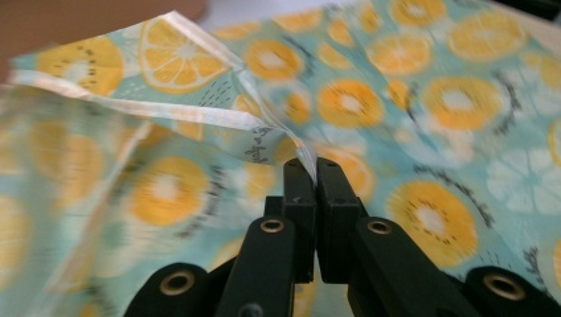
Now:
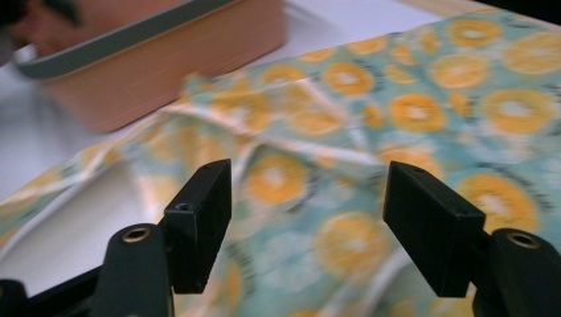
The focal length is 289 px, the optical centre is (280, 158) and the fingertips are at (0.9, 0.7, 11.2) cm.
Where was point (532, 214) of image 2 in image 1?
[473, 231]
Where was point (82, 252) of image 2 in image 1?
out of view
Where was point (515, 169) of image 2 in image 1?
[456, 174]
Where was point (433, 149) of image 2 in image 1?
[366, 150]
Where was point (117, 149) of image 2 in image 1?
out of view
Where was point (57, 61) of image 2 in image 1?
out of view
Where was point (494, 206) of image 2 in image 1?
[431, 221]
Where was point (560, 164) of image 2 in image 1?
[504, 168]
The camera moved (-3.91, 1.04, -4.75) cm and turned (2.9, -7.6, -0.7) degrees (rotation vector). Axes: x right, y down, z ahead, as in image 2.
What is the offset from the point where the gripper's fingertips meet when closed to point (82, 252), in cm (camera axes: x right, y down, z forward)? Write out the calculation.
Match in image 1: out of view, so can't triangulate
Estimated depth ~ 20.3 cm
Right of the camera ~ -14.0 cm
Down from the camera ~ 6.8 cm
From the fingertips = (right, down, depth) - fingertips = (-14.0, 6.8, 20.3) - (0.9, 0.7, 11.2) = (-14.9, 6.1, 9.1) cm
Would closing now pinch that exact spot? no
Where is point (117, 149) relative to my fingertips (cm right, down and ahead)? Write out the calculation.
Match in image 1: out of view, so can't triangulate
Estimated depth ~ 24.1 cm
Right of the camera = (x - centre x) * depth / focal length = (117 - 280) * 24.1 / 289 = -13.6 cm
Down from the camera = (y - centre y) * depth / focal length = (149 - 158) * 24.1 / 289 = -0.8 cm
From the fingertips = (right, down, depth) - fingertips = (-13.6, -0.8, 24.1) - (0.9, 0.7, 11.2) = (-14.5, -1.5, 12.9) cm
Would closing now pinch that exact spot? no
